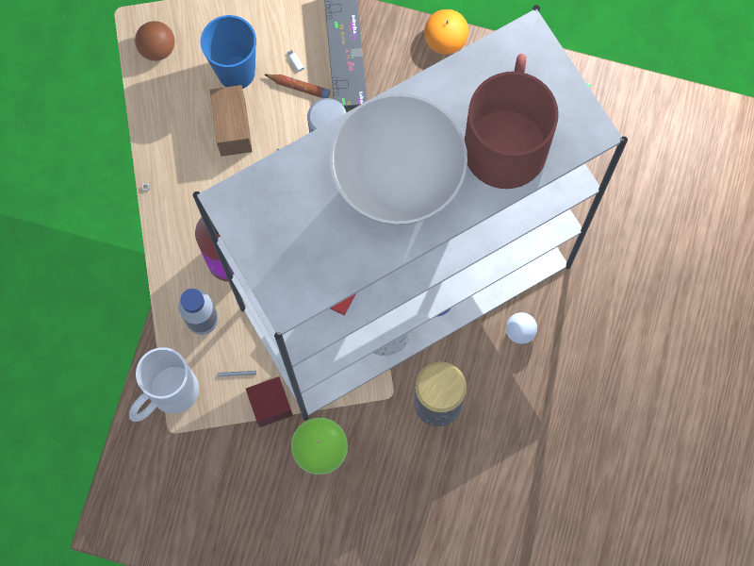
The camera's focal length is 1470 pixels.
Subtracting the depth of the bowl at (398, 158) from that of the ball at (155, 41) gives 0.5 m.
Subtracting the depth of pixel (246, 209) from that of the cube at (269, 402) gives 0.4 m.
The distance between the lens and pixel (499, 425) is 2.0 m.
The picture puts pixel (540, 268) at a depth of 2.0 m.
In camera coordinates, pixel (324, 384) has a depth of 2.0 m.
The picture puts pixel (564, 301) at a depth of 2.0 m.
The bowl at (398, 158) and the ball at (155, 41) are 0.7 m apart.
